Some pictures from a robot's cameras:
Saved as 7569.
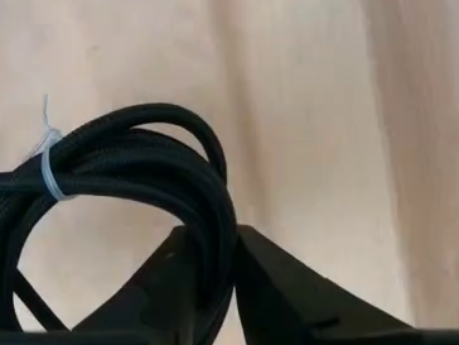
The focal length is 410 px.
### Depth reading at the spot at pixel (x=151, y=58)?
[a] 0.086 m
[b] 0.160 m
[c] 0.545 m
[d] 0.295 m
b

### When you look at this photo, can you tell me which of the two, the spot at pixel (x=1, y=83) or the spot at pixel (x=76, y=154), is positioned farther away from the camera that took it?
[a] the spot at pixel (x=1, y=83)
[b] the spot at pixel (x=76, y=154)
a

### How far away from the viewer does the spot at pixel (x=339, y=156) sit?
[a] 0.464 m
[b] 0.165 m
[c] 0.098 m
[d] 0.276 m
b

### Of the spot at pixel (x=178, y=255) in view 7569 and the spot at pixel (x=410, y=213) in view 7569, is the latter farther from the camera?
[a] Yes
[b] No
a

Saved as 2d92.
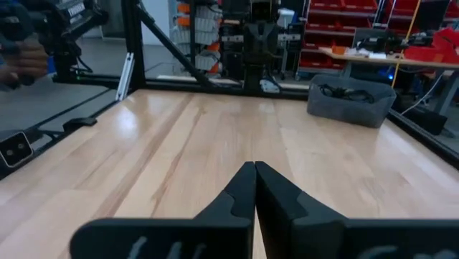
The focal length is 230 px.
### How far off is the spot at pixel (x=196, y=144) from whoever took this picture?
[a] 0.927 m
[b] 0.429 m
b

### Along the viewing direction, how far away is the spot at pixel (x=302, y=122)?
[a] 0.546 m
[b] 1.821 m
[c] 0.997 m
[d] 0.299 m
a

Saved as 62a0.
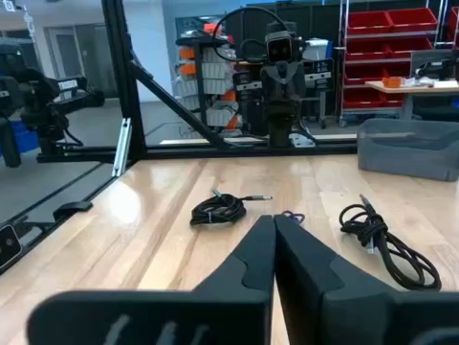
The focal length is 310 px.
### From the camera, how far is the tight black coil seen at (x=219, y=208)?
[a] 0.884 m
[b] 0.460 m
b

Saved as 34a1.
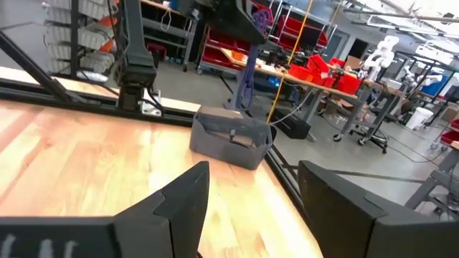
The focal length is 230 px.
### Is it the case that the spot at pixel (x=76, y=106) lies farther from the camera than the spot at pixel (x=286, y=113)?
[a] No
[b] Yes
a

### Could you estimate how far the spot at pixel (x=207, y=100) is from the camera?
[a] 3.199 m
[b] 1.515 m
a

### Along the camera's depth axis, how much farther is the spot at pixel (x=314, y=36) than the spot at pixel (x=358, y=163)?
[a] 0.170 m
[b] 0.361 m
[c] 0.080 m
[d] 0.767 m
d

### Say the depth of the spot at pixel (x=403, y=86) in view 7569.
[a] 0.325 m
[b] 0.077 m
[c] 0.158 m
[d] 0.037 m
c

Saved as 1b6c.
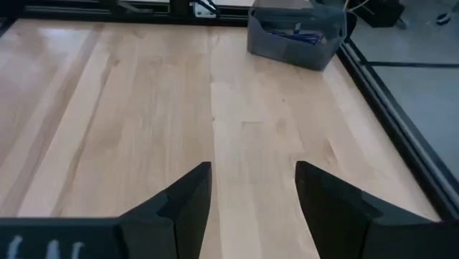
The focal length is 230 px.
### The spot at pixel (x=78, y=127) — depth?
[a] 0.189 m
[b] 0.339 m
b

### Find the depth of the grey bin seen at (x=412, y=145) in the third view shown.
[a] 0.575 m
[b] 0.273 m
a

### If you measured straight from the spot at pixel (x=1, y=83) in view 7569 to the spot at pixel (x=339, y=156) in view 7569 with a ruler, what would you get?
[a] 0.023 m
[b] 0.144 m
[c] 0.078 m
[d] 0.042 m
b

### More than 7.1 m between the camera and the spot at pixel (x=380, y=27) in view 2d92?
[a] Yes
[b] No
b

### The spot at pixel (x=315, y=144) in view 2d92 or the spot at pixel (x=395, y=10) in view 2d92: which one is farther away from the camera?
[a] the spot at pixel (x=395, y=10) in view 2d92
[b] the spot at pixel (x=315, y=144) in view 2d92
a

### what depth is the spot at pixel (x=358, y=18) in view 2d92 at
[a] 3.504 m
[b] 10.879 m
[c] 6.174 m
a

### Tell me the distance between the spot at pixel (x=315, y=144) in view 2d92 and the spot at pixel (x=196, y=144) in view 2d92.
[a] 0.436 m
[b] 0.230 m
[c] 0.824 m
b

